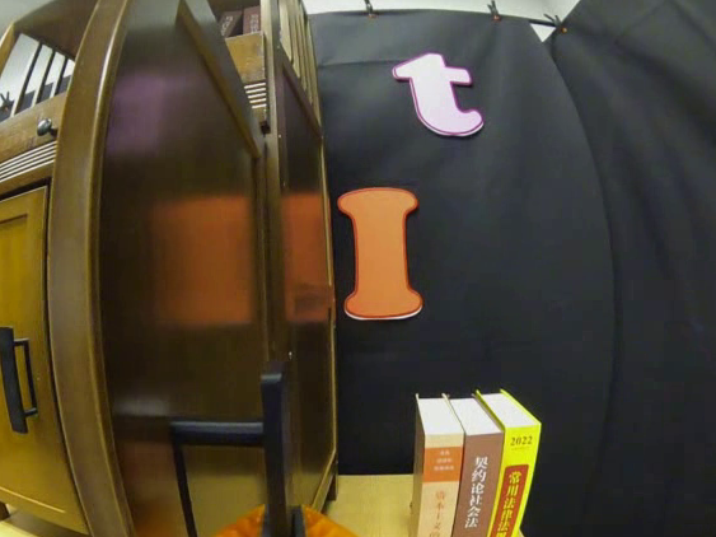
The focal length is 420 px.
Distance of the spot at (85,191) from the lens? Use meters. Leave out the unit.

0.069

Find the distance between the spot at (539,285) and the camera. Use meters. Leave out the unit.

0.815

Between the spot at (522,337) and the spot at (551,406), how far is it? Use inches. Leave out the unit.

7.3

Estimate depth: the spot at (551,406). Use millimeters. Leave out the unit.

774

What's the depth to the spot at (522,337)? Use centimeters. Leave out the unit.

80.7

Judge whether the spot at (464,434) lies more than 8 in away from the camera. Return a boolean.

True

